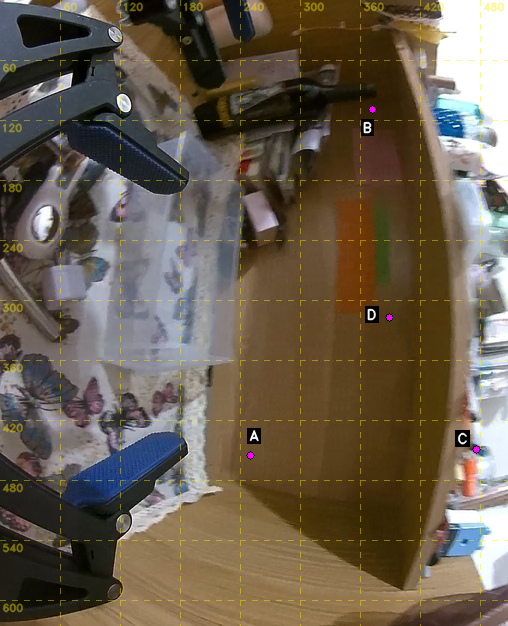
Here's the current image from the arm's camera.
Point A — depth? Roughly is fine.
18 inches
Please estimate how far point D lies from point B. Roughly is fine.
18 inches
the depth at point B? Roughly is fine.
18 inches
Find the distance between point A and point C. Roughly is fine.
15 inches
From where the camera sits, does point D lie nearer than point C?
no
